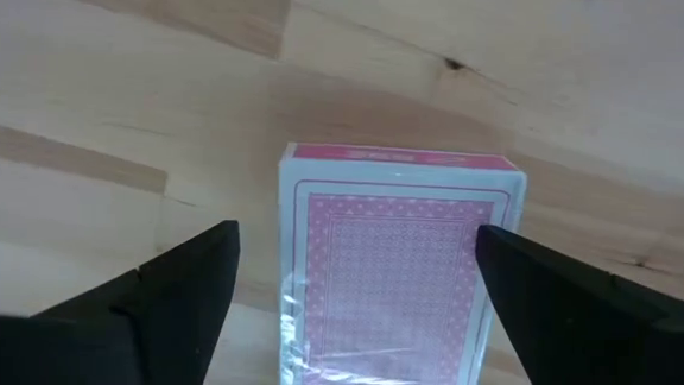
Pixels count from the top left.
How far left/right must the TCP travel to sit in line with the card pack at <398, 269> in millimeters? right 10 mm
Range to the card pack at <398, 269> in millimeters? 109 mm
